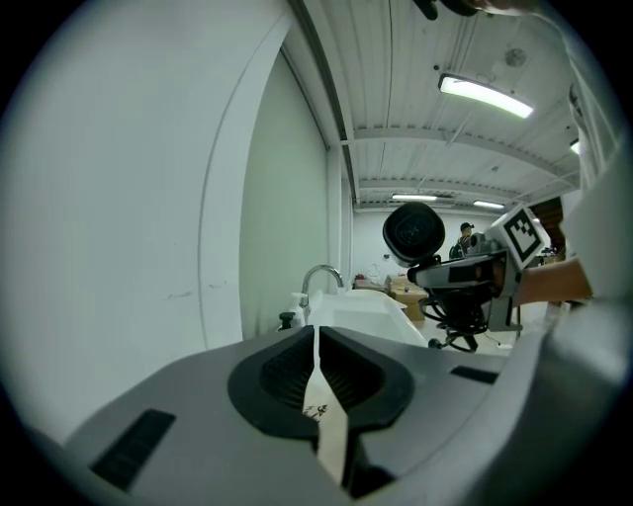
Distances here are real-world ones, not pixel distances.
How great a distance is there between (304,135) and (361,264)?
4403 millimetres

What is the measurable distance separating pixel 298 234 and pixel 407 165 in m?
3.153

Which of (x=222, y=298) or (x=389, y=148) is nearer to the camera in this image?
(x=222, y=298)

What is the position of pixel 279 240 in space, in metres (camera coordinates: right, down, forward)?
(-0.198, -0.061, 0.768)

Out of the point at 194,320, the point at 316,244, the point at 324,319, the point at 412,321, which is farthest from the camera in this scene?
the point at 412,321

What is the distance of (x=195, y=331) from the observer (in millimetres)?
196

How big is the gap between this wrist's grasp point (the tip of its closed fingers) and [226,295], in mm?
253

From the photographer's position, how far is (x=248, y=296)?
0.534 meters

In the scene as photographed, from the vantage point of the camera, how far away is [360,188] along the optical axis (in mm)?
3575

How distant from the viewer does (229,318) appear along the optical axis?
27.5cm

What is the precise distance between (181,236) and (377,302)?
0.990 metres

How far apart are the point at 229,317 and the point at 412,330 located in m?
0.637

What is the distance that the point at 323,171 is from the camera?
1780mm

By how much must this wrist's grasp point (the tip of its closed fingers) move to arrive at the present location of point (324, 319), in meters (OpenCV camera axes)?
(0.030, 0.275, 0.576)

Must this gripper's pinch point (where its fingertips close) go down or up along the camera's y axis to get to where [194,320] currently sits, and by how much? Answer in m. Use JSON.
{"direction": "down", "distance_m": 0.063}

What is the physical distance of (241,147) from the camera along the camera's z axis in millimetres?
284

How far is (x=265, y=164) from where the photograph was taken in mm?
612

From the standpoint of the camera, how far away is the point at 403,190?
3.557m

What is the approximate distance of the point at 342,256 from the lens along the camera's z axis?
9.561 ft

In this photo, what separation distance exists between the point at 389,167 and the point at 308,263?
3012 mm

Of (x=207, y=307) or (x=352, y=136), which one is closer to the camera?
(x=207, y=307)

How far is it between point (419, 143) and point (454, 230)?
3.785m

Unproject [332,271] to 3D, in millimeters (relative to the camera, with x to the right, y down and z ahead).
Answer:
(57, 69, 530)

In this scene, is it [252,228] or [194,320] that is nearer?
[194,320]

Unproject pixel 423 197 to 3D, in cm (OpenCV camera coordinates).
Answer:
(295.6, -153.2, 347.8)

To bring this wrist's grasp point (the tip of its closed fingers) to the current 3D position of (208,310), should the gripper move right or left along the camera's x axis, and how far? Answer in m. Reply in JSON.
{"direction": "left", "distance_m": 0.206}

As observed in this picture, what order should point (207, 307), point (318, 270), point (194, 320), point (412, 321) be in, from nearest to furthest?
point (194, 320), point (207, 307), point (318, 270), point (412, 321)
